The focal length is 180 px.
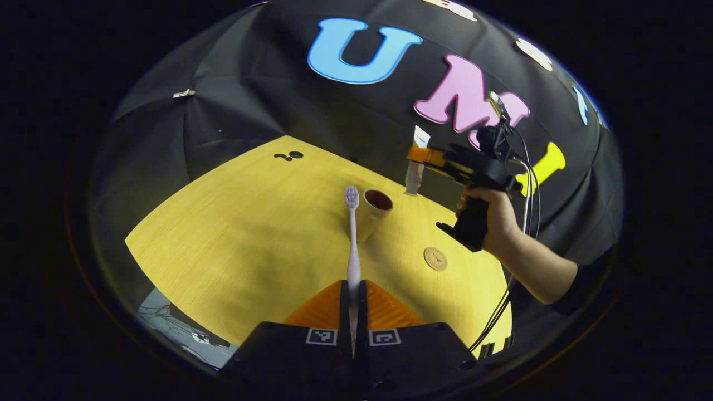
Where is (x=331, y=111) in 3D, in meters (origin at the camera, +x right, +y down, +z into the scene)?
(-0.090, -0.388, 0.565)

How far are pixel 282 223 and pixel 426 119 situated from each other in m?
0.56

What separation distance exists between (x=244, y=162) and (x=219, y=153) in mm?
239

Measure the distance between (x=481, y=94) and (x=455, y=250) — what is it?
601 millimetres

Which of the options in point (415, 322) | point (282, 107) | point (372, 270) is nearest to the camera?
point (415, 322)

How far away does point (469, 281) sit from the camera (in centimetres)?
40.1

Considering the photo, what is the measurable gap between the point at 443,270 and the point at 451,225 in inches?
10.58

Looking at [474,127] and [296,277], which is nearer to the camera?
[296,277]

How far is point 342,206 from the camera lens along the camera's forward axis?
19.05 inches

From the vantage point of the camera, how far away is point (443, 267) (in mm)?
419

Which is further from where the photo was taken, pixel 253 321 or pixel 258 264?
pixel 258 264

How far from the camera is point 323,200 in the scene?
1.559ft

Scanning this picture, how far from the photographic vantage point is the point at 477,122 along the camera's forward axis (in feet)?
1.44

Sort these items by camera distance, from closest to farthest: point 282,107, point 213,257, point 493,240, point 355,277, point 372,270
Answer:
1. point 355,277
2. point 493,240
3. point 213,257
4. point 372,270
5. point 282,107

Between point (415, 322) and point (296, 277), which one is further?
point (296, 277)

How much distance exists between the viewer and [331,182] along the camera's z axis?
557 millimetres

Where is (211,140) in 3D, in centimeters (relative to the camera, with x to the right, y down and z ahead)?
(-58.2, -29.6, 49.5)

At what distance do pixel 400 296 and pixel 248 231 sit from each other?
0.34 metres

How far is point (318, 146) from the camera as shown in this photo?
0.70 metres

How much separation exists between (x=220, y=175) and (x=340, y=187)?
36.7cm

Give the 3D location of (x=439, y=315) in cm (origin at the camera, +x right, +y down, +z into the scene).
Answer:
(18.5, 27.9, 29.1)

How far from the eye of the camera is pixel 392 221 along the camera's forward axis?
509 millimetres

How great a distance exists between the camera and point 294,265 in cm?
29.5
